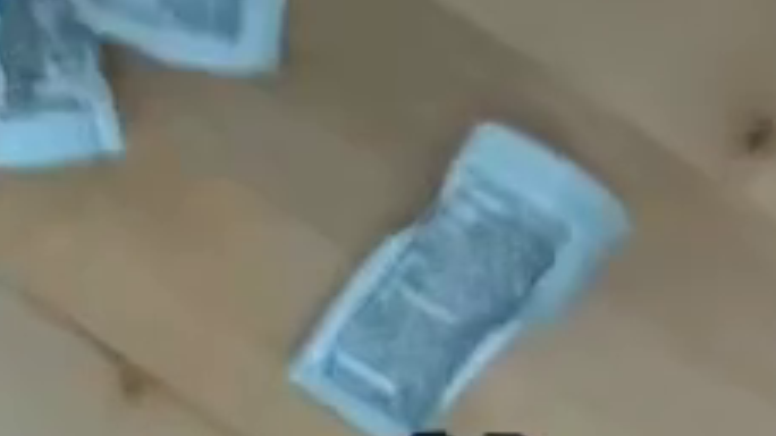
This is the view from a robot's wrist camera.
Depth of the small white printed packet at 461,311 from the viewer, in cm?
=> 18.3
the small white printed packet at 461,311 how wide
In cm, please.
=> 2.6
